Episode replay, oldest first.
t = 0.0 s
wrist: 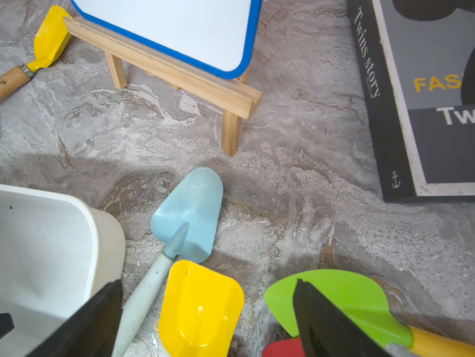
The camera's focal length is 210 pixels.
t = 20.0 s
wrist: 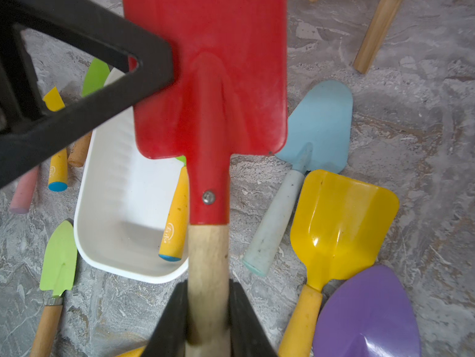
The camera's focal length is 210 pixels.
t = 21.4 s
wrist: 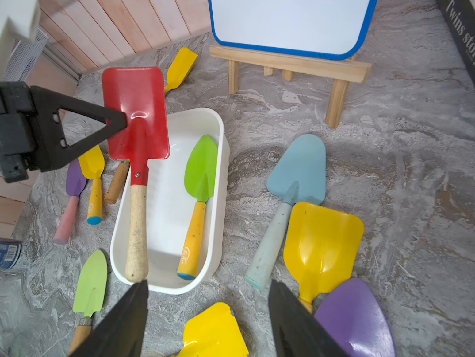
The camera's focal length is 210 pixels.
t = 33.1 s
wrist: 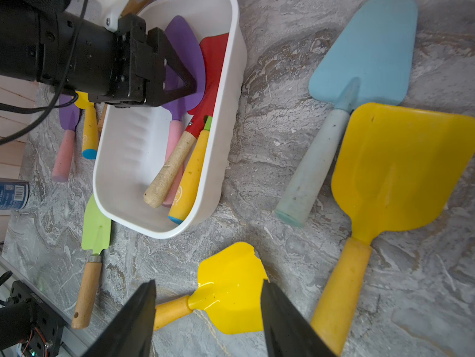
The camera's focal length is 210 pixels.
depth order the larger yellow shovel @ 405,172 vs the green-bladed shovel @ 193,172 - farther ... the green-bladed shovel
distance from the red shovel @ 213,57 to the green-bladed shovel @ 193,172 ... 13.5 cm
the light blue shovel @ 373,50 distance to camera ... 19.7 cm
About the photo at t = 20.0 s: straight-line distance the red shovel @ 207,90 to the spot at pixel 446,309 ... 24.5 cm
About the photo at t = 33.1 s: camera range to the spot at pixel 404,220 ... 17.7 cm
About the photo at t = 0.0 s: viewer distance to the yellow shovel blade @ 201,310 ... 19.5 cm
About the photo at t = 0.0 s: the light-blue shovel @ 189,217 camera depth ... 22.0 cm
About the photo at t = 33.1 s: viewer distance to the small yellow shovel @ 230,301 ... 21.6 cm
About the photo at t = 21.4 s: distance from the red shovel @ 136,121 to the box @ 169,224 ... 18.2 cm
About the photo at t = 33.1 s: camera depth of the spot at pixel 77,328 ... 25.3 cm
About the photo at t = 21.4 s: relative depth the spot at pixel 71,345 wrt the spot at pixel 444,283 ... 5.8 cm
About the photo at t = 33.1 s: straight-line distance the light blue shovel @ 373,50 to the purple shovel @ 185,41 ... 19.8 cm
